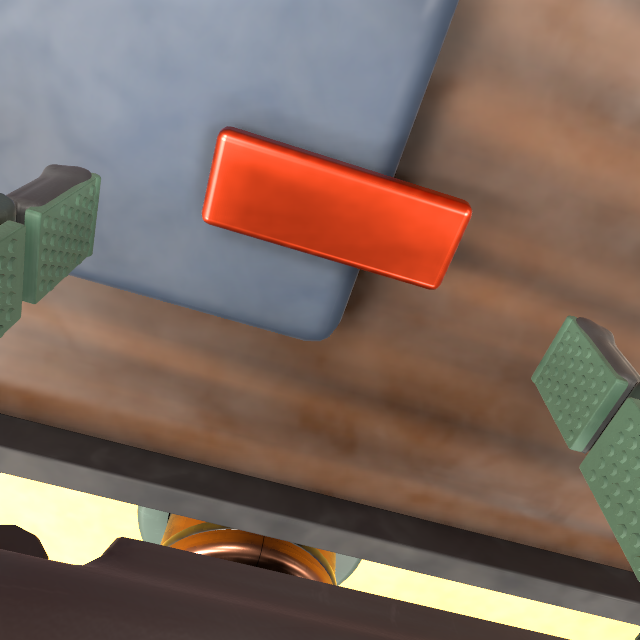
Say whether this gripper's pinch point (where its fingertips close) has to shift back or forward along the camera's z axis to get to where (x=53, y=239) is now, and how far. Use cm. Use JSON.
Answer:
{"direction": "back", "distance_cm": 3.4}

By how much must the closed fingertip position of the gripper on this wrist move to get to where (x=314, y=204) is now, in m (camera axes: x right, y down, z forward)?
(-0.006, -0.033, 0.048)

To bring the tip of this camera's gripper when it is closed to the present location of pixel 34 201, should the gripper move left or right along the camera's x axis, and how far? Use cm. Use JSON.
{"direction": "left", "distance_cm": 6.8}

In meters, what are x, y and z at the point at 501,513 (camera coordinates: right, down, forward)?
(0.110, 0.117, 0.348)

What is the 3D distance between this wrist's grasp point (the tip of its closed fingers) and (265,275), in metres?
0.082

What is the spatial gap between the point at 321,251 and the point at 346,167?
3.4 cm

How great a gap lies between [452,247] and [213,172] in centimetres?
9.5

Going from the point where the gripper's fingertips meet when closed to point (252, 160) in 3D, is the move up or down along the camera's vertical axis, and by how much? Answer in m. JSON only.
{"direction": "up", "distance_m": 0.048}

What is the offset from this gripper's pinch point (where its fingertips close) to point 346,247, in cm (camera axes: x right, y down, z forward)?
(0.7, -1.8, 5.6)

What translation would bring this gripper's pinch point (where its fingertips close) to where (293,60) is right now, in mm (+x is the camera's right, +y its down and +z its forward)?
(-13, -81, 35)

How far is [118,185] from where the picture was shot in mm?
230

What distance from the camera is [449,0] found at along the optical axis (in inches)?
7.76

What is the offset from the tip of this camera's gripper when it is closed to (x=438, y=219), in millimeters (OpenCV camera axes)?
(41, -27, 49)

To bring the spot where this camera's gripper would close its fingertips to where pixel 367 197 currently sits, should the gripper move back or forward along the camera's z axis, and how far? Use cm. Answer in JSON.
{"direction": "forward", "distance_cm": 4.6}

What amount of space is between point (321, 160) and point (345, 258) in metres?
0.039

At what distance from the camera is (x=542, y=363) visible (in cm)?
17.7

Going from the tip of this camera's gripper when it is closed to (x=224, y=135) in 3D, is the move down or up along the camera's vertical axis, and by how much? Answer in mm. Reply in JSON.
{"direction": "up", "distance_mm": 56}

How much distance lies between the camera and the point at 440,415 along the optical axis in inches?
12.37

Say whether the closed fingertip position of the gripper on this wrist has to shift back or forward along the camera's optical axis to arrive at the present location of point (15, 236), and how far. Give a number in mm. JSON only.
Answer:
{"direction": "back", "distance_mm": 52}

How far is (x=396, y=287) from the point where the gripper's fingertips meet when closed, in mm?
113
